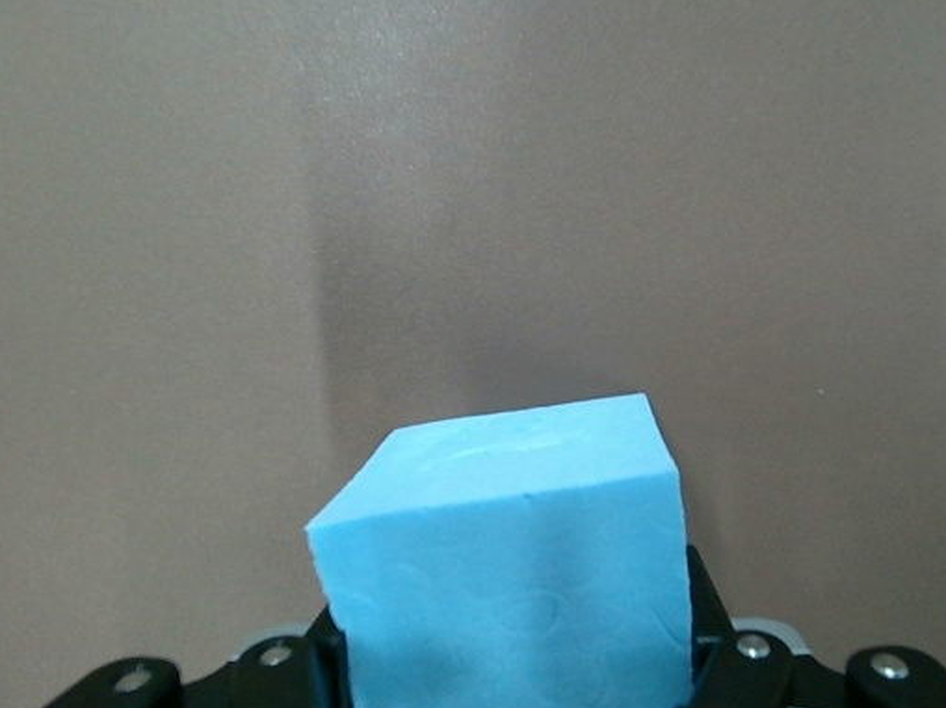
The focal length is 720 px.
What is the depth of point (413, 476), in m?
0.129
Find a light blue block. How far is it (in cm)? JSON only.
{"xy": [499, 556], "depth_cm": 11.2}
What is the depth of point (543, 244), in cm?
17.0
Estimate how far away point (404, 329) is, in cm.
17.1
